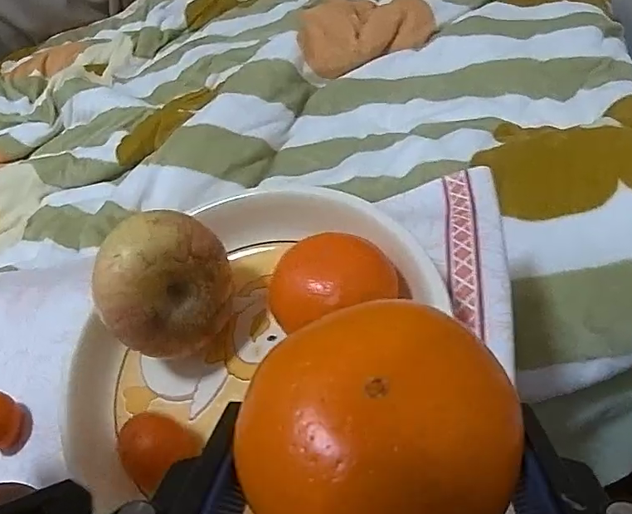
| distance camera to point (279, 181) | 611 mm |
| measured depth of point (113, 22) | 1108 mm |
| farther one between point (393, 261) and point (216, 465) | point (393, 261) |
| depth at point (355, 372) | 86 mm |
| camera-to-point (14, 146) distance | 890 mm |
| viewer distance to point (196, 339) | 240 mm |
